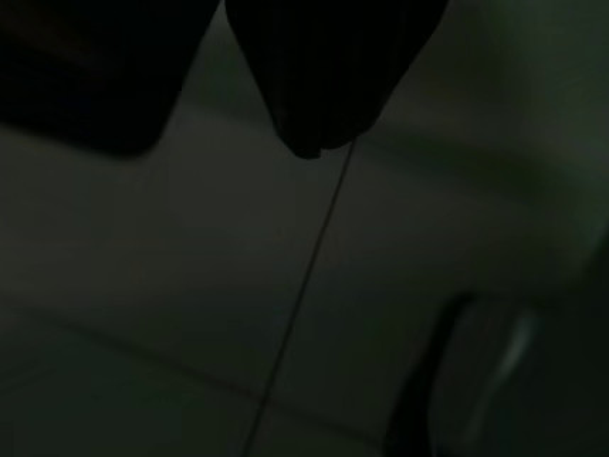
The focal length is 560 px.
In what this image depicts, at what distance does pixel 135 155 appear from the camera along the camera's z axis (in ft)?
2.25

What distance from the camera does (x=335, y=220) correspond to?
633mm

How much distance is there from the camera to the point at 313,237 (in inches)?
24.74

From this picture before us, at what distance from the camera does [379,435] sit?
56.0 cm

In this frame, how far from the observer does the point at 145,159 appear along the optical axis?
68.1 centimetres

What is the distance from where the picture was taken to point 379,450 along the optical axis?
1.821ft

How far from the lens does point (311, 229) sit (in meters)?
0.63

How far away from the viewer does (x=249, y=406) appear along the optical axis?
0.58 metres

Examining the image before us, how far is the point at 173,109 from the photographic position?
68.9 centimetres
